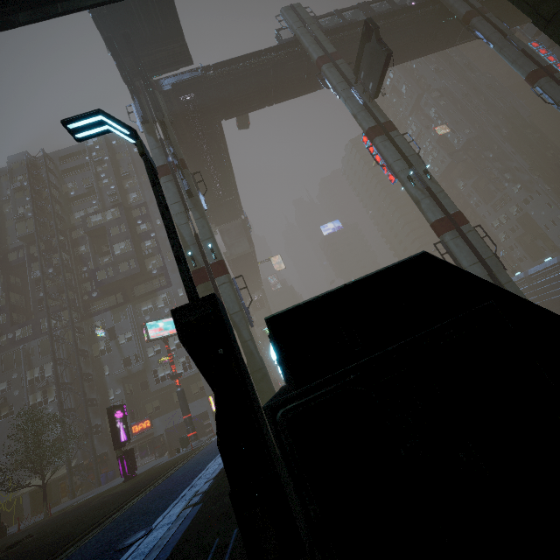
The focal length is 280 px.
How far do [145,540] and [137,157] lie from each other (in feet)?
170

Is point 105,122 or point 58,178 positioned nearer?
point 105,122

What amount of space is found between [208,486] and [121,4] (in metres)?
29.2

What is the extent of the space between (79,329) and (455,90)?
269ft

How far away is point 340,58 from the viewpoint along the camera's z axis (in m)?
24.4

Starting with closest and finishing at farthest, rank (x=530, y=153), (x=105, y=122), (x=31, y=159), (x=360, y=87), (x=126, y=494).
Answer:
(x=105, y=122), (x=126, y=494), (x=360, y=87), (x=31, y=159), (x=530, y=153)

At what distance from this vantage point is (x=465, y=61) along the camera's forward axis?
6291cm

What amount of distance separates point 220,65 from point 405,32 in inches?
810

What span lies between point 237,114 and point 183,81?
21.7 ft

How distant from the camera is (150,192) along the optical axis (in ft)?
143

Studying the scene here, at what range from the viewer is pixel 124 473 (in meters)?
20.6

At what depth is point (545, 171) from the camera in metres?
54.0

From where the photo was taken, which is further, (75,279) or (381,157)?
(75,279)

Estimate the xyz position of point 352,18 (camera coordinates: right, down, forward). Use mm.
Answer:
(8045, -29107, 31203)

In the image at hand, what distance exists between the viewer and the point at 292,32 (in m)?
26.3

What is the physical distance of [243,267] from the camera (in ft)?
193

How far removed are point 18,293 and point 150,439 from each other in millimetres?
29480

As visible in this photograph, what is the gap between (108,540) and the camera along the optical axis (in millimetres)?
7211

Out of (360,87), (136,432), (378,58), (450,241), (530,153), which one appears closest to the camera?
(450,241)

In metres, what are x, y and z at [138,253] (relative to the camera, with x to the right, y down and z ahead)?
(-19.92, -3.76, 39.47)

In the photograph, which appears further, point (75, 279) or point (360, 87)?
point (75, 279)

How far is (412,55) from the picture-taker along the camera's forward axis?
33094 millimetres

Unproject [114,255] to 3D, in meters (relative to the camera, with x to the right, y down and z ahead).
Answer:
(-22.34, -3.24, 37.72)
